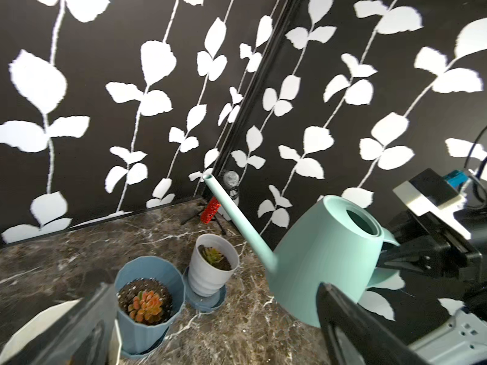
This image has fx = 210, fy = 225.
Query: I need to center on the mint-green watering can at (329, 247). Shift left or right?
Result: right
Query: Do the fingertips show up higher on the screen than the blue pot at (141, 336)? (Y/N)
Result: Y
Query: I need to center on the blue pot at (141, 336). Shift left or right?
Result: left
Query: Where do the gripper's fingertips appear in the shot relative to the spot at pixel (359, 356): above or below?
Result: above
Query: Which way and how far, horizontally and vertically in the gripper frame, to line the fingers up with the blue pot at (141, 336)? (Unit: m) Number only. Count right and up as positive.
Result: -0.128, -0.296
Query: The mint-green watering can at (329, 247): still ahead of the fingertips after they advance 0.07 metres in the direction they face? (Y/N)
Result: Y
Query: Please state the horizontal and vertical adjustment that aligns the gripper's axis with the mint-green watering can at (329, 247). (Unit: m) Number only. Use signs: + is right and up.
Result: 0.145, -0.105
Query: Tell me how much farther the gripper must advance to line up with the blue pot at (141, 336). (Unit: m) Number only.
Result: 0.134
